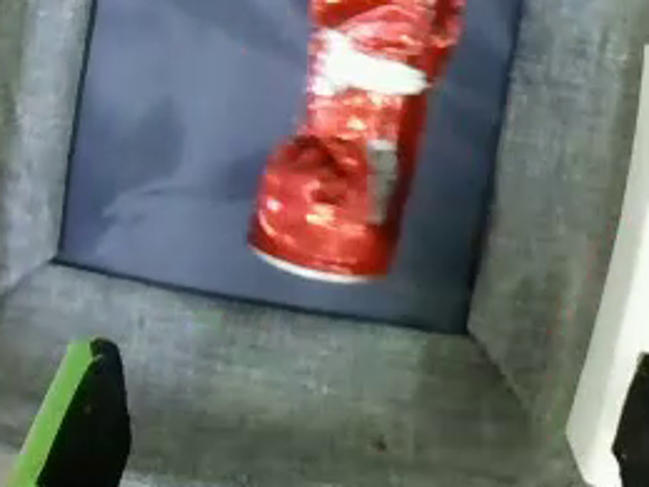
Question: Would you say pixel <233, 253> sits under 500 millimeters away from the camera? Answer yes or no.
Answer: Yes

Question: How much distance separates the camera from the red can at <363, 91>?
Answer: 293 millimeters

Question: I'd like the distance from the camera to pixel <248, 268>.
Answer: 338 millimeters

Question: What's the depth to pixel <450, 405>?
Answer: 326 millimeters

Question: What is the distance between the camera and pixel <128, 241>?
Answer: 336 millimeters

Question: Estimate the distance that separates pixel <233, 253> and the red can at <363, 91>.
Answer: 83 millimeters

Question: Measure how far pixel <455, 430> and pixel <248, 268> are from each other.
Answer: 97 millimeters

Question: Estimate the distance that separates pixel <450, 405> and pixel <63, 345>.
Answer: 143 millimeters

